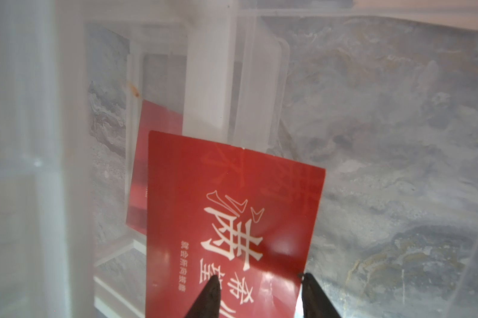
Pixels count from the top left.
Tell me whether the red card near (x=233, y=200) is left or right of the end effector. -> left
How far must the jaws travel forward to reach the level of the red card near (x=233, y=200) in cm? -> roughly 2cm
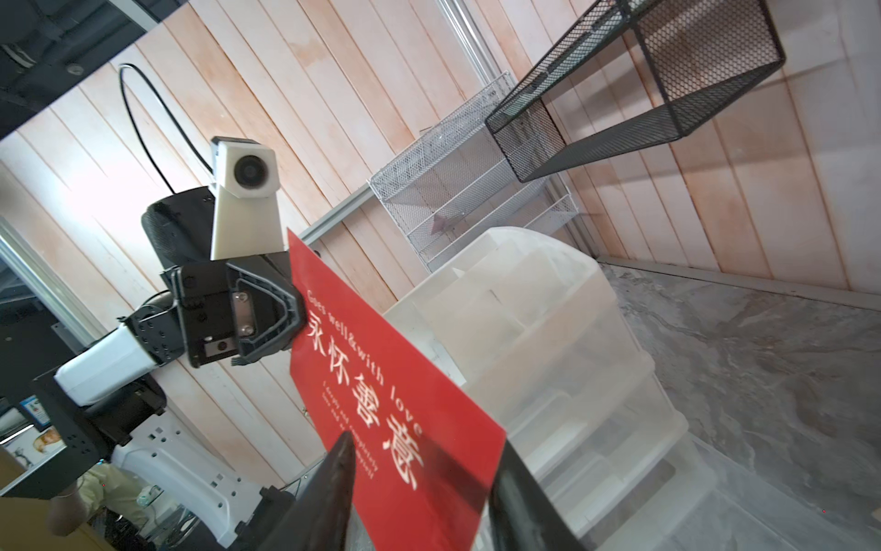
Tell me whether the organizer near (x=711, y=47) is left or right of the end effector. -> right
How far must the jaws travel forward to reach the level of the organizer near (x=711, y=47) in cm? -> roughly 31cm
